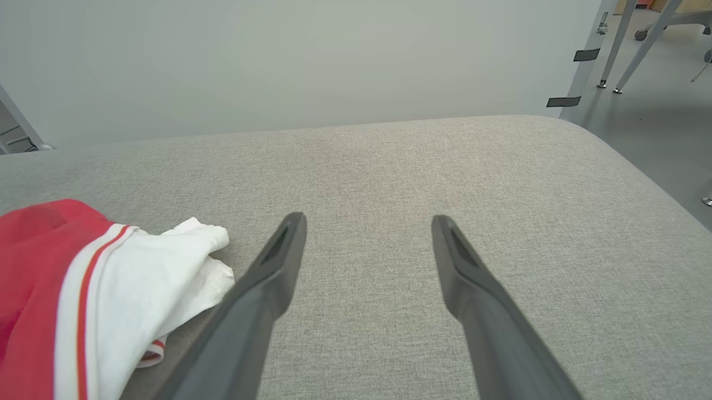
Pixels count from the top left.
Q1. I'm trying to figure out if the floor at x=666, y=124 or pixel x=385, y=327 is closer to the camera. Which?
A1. pixel x=385, y=327

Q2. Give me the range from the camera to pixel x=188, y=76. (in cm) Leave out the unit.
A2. 60.9

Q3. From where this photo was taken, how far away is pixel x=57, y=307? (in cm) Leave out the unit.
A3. 15.2

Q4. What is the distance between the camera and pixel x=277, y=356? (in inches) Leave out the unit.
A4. 8.0

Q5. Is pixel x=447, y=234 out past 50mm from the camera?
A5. yes

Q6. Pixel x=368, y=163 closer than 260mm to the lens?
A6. no

